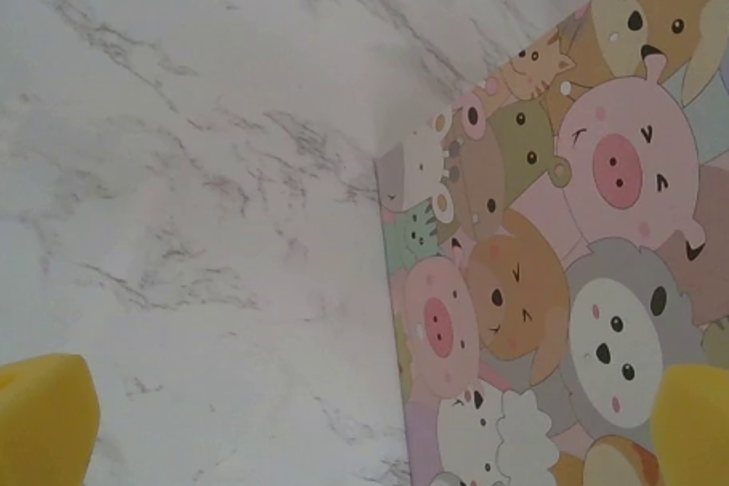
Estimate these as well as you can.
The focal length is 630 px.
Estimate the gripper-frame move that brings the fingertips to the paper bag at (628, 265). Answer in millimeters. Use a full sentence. The hand-frame displacement from the fingertips to the paper bag at (628, 265) is 87 mm right, 52 mm down and 110 mm forward.
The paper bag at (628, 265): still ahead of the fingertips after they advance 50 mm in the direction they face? yes
